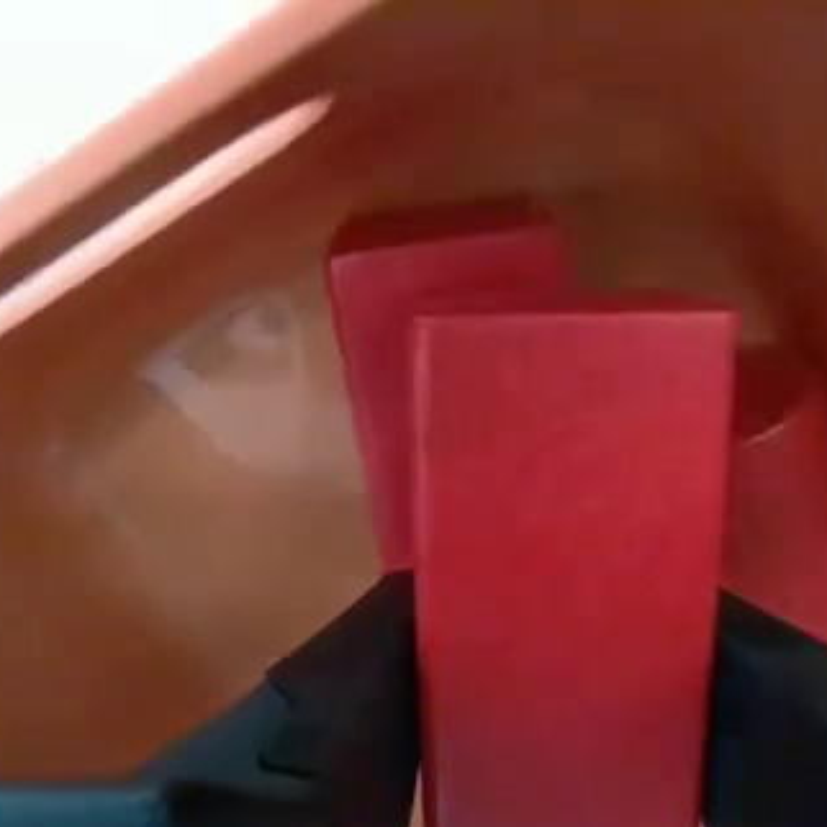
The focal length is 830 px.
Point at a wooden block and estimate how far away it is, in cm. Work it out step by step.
Location: (571, 401)
Edge pixels: (417, 588), (717, 588)
Span in the image = 717 - 417 = 300 px
Physical span ≈ 3.0 cm
Distance from the camera = focal length · physical span / span in the image = 830 · 3.0 / 300 = 8.3 cm
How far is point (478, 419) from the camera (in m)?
0.078
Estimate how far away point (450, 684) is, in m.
0.084
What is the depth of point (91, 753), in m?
0.143
